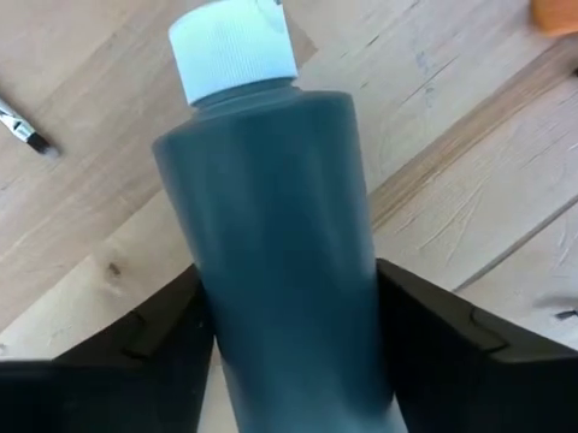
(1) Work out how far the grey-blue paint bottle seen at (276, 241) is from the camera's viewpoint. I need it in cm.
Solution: Depth: 7.7 cm.
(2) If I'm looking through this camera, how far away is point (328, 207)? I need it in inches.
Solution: It's about 3.1 in away.
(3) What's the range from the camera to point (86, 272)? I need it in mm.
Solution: Roughly 125 mm from the viewpoint.
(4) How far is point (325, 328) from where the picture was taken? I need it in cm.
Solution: 8.2 cm from the camera.
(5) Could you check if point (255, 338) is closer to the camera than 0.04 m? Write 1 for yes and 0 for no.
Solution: 0
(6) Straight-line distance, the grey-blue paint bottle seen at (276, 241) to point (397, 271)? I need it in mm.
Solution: About 37 mm apart.
